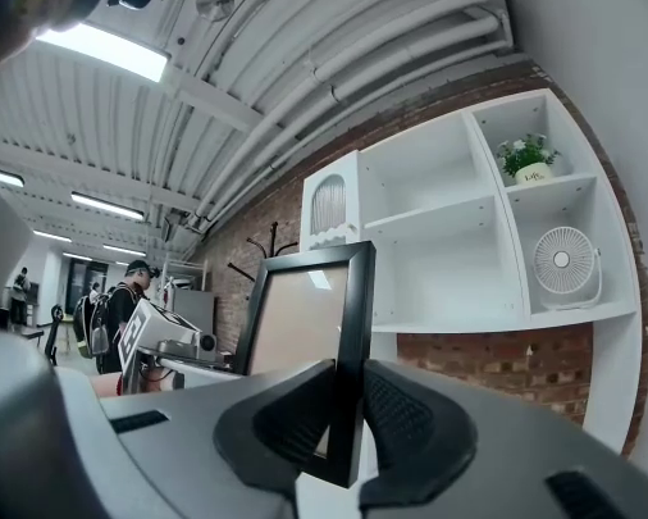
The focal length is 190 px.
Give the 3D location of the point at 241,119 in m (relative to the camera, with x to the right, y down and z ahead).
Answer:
(-0.683, -1.098, 1.335)

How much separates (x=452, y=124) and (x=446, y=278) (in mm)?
536

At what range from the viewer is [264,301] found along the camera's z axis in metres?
0.151

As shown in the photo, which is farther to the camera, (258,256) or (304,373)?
(258,256)

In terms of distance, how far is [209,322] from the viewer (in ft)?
7.341

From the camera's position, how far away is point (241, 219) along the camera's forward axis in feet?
7.441

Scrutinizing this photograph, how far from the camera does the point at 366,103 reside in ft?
3.306

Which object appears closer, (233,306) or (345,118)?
(345,118)

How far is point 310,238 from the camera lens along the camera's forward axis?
76.0 centimetres

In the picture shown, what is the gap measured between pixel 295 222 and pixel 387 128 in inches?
35.04

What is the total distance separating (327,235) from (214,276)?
99.36 inches

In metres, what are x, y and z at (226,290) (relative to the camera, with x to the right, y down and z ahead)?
(-1.174, 0.354, 2.224)

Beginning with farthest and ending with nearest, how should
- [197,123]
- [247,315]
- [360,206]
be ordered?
[197,123] > [360,206] > [247,315]

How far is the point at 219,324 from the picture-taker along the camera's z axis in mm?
2247

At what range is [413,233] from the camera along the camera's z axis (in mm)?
621

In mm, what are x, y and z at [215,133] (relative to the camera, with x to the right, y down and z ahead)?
(-1115, -1248, 1685)

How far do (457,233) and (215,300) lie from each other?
2762mm

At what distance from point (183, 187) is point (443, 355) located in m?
3.476

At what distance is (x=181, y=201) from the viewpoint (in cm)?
267.8

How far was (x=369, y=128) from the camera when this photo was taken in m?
1.115

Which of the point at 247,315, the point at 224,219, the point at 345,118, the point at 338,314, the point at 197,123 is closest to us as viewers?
the point at 338,314

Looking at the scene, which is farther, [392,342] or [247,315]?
[392,342]

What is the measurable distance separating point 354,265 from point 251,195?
2.312 metres
